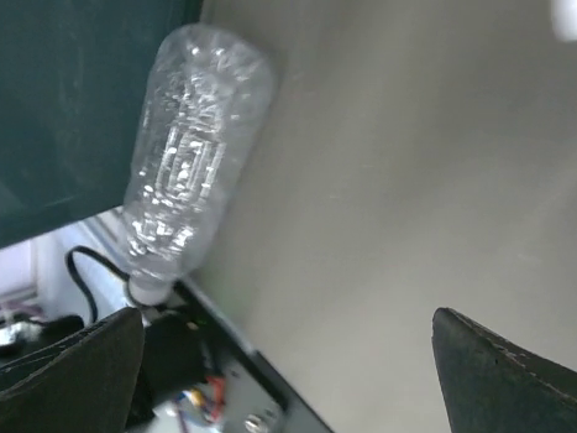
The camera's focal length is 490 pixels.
closer: the spot at pixel (319,217) or the spot at pixel (531,111) - The spot at pixel (531,111).
the spot at pixel (62,108) / the spot at pixel (129,205) distance - 3.0 inches.
distance from camera to the spot at pixel (129,205) - 12.4 inches.
the spot at pixel (62,108) z-depth - 10.3 inches.
measured depth of the spot at pixel (75,262) - 21.2 inches.
